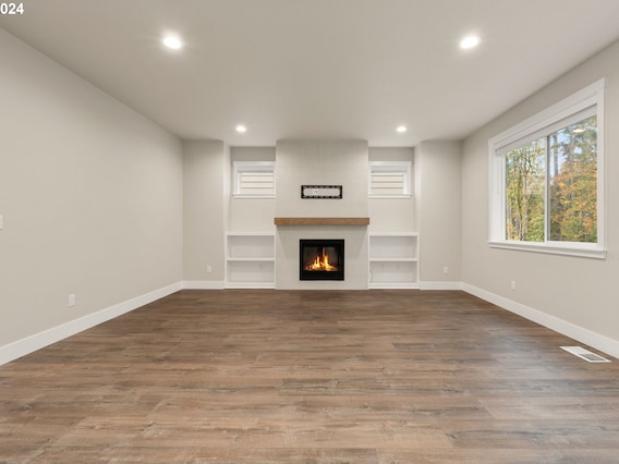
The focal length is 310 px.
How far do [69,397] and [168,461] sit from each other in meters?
1.05

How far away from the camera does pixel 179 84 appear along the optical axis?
3.43m

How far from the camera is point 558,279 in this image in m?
3.11

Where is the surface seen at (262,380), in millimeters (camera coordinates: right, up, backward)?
(-329, -1047, -2179)

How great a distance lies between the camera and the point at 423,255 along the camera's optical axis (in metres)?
5.51

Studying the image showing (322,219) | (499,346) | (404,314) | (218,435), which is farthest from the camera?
(322,219)

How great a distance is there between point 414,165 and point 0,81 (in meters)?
5.52

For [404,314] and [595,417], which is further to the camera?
[404,314]

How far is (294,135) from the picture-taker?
524 centimetres

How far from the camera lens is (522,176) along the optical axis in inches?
156

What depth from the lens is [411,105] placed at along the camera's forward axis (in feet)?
12.7

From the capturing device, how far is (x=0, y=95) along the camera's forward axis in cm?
255

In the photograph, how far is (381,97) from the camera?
3.64 m

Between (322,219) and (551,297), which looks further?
(322,219)

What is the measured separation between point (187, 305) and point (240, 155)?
9.81 ft

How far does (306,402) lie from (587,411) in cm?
165

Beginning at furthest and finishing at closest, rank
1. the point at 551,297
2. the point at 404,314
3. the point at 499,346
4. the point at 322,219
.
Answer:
1. the point at 322,219
2. the point at 404,314
3. the point at 551,297
4. the point at 499,346

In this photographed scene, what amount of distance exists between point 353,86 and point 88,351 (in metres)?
3.64

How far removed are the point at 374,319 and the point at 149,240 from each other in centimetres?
342

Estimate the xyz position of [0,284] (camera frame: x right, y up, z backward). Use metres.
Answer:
(-2.42, -0.42, -2.53)

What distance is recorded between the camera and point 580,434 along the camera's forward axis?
60.3 inches

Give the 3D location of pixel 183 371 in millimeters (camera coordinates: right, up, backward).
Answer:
(-933, -1045, -2335)
